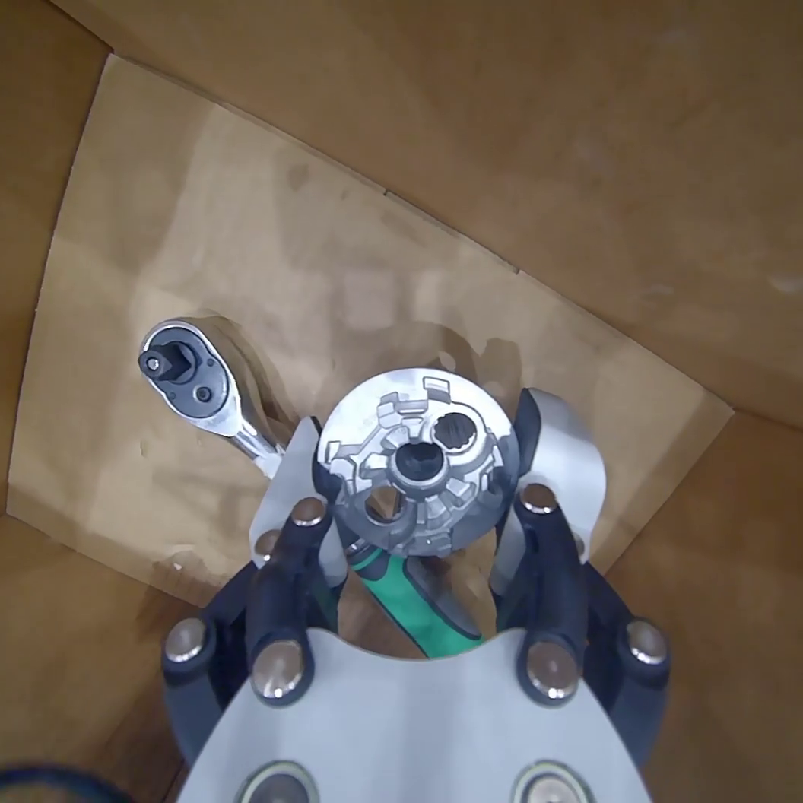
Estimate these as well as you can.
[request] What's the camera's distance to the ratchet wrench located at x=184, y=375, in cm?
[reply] 13.1
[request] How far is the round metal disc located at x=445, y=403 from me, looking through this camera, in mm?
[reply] 99
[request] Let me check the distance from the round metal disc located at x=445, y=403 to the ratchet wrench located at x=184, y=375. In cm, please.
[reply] 10.0
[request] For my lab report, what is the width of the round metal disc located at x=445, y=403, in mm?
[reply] 52
